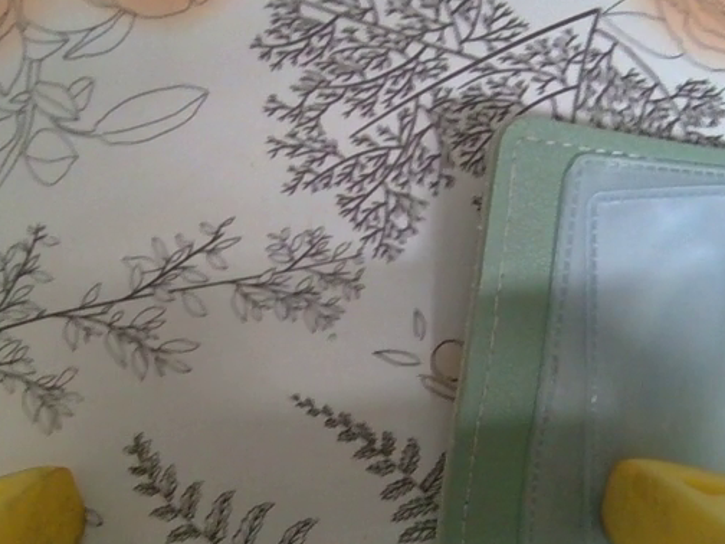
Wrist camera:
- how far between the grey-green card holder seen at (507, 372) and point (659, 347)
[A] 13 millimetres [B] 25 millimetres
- [B] 25 millimetres
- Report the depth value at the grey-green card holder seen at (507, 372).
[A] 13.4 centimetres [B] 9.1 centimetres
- [B] 9.1 centimetres
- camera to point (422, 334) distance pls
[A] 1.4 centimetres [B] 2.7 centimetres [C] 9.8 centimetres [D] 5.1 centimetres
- [C] 9.8 centimetres
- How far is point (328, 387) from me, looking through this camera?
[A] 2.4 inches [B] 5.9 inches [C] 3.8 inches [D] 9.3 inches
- [C] 3.8 inches
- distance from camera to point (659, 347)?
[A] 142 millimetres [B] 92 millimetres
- [B] 92 millimetres
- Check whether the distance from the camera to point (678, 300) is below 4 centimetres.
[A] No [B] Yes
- [A] No
